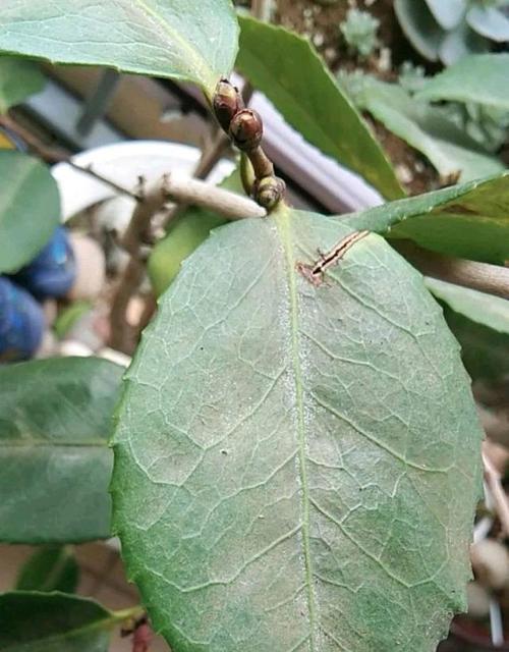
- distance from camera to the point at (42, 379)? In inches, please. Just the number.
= 8.7
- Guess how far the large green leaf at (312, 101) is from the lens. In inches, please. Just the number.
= 8.9
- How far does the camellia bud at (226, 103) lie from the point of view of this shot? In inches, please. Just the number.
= 6.8
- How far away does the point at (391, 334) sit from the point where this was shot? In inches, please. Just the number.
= 6.9
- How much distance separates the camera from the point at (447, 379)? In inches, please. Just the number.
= 6.9
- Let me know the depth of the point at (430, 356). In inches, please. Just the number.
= 6.9
